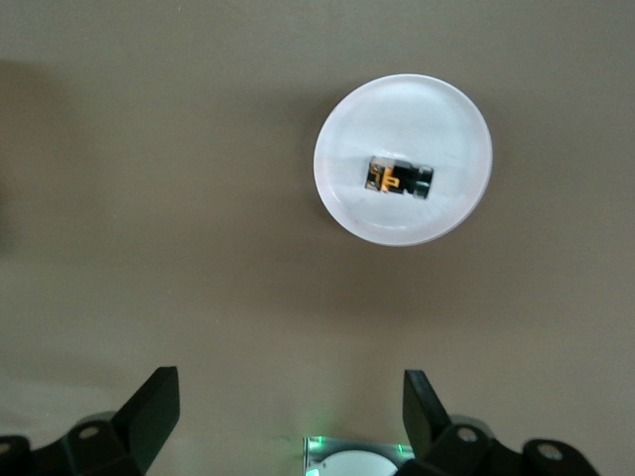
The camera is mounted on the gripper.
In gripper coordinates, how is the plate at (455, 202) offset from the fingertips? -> right by 16 cm, up by 7 cm, forward by 27 cm
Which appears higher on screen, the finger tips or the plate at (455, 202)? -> the plate at (455, 202)
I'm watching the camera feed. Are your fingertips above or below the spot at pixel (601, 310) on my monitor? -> below
